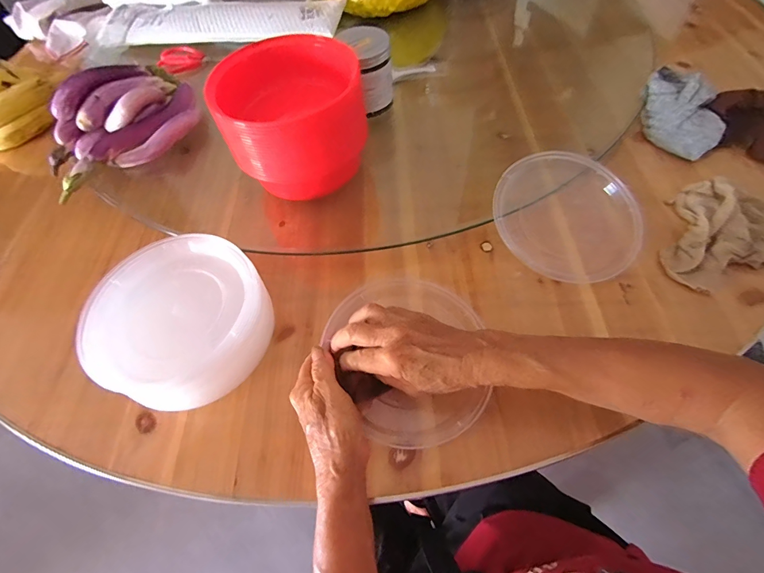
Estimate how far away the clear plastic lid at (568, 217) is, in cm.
44.7
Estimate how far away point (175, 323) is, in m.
0.366
